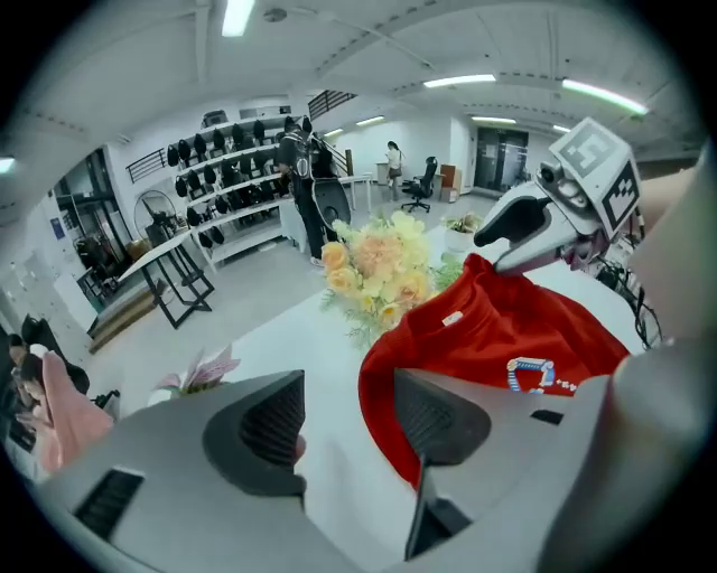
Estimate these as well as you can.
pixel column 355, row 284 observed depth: 0.20 meters.
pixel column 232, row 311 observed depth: 1.45 meters.
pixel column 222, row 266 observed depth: 2.17 meters.
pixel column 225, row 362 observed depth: 0.16 meters.
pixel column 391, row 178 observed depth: 3.54 meters.
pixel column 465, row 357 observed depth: 0.14 meters.
